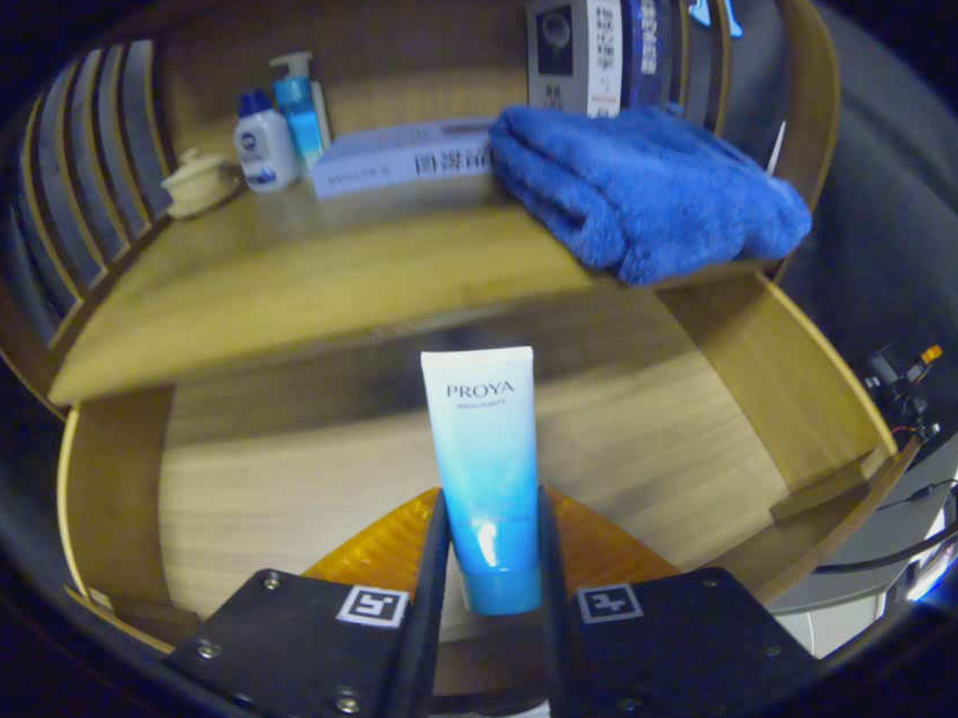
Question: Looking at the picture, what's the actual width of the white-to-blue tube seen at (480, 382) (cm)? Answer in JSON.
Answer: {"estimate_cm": 3.2}

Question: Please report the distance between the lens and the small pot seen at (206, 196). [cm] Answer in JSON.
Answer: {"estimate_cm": 26.7}

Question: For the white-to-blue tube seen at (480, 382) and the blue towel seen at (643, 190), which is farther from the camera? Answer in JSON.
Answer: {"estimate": "blue towel"}

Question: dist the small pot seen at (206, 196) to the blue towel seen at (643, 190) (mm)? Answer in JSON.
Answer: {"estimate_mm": 406}

